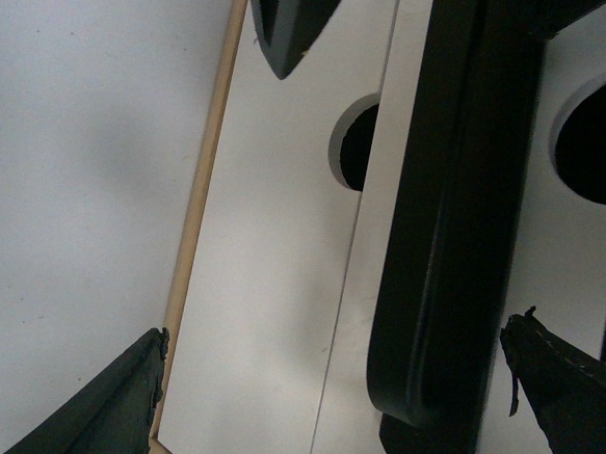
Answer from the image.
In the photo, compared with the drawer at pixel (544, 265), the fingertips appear lower.
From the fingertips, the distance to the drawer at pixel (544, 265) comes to 0.07 m.
